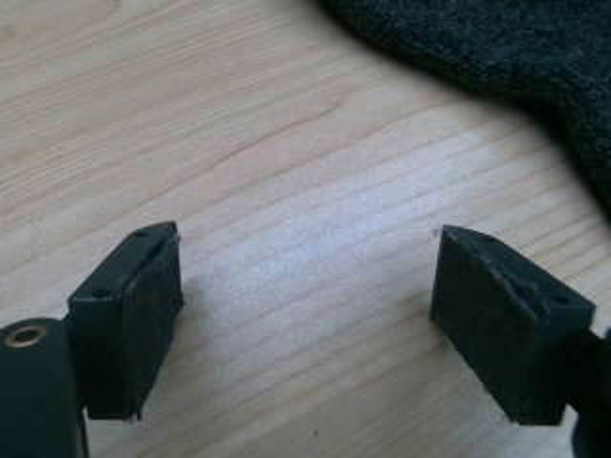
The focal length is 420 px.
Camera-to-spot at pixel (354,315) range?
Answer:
About 0.149 m.
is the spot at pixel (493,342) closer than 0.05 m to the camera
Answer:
No.
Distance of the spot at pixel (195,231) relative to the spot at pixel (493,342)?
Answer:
That's roughly 0.105 m.
